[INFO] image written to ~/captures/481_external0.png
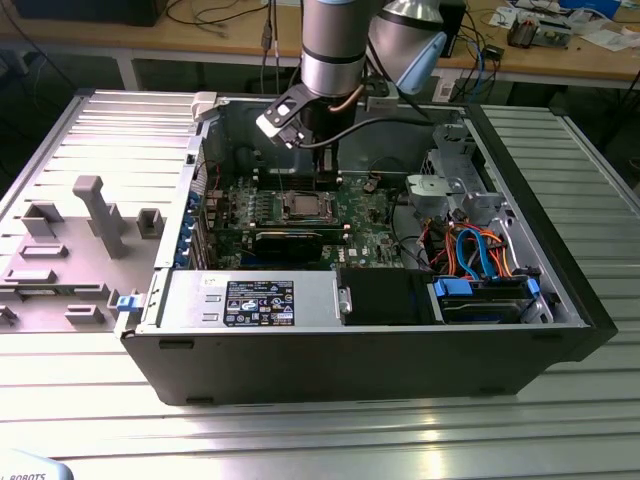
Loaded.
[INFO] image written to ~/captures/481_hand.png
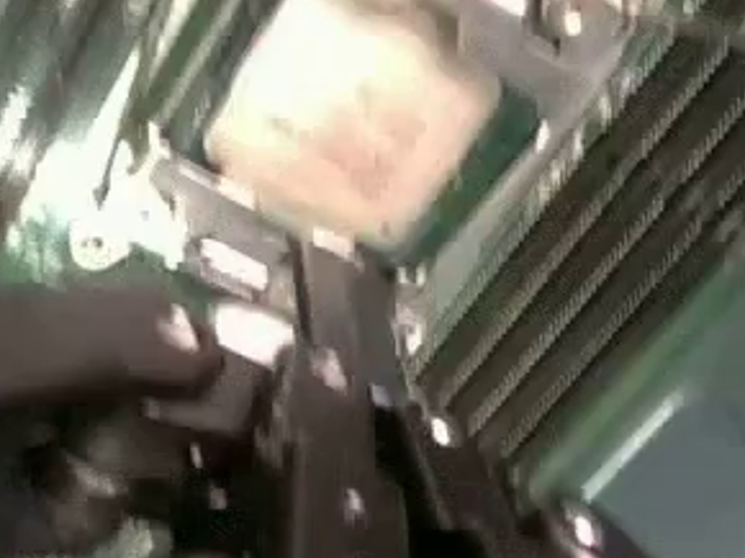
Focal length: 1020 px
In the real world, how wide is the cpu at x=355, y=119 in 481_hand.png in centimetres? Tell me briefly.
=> Close to 4.3 centimeters.
